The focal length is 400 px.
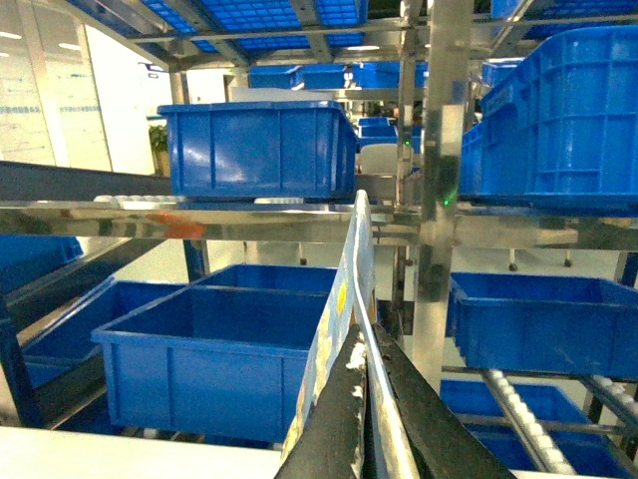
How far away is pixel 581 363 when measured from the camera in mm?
940

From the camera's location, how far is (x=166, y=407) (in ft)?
2.19

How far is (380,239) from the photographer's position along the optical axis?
46.6cm

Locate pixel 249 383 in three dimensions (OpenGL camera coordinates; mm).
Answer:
(-126, -217, -646)

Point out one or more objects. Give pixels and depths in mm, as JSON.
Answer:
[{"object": "conveyor", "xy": [518, 409], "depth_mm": 780}]

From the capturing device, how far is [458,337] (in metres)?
1.03

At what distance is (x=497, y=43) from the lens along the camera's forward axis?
3.082ft

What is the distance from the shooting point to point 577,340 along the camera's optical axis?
928 millimetres

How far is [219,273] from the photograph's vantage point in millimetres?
1213

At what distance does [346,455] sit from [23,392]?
793 millimetres

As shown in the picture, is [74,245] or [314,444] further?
[74,245]

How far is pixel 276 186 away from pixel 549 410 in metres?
1.15

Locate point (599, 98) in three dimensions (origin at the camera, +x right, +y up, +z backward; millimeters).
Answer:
(268, 149, -396)

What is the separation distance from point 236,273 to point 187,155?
61.6 centimetres

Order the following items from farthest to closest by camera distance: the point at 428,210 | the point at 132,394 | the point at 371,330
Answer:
the point at 132,394 > the point at 428,210 > the point at 371,330

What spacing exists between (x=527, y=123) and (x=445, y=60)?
147 millimetres

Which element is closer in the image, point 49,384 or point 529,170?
point 529,170

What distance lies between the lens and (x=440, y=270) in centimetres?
46.6
